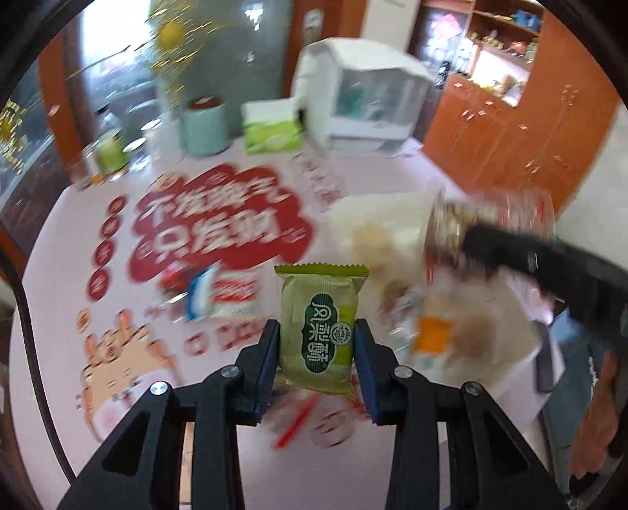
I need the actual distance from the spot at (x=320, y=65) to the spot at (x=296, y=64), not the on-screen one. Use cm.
10.4 cm
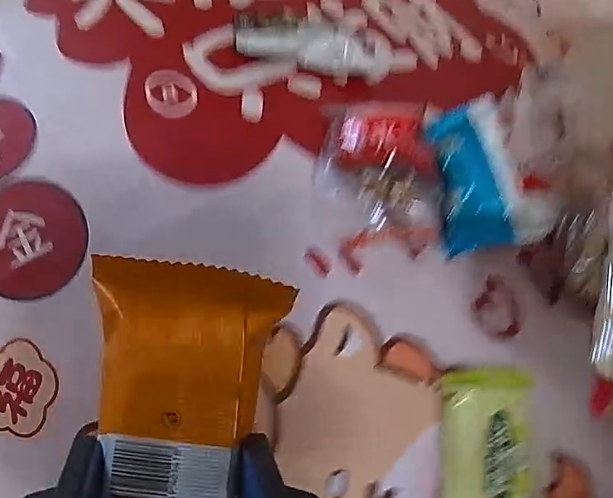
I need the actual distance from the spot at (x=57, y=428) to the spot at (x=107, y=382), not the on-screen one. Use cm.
7.6 cm
